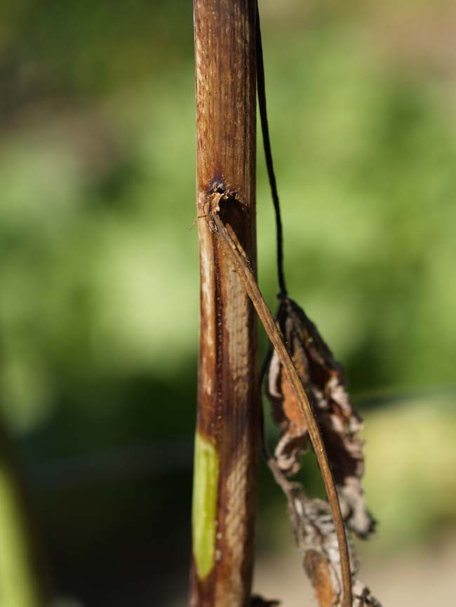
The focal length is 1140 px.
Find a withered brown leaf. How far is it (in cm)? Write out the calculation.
Position in the image: (324, 411)
Endpoints: (282, 299), (362, 537)
Span in the image = √((362 - 282)² + (537 - 299)²) = 251 px
True span ≈ 3.9 cm
Depth = focal length × true span / span in the image = 1140 × 3.9 / 251 = 17.7 cm
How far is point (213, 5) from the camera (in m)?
0.144
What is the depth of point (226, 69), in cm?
14.6
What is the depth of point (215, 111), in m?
0.148
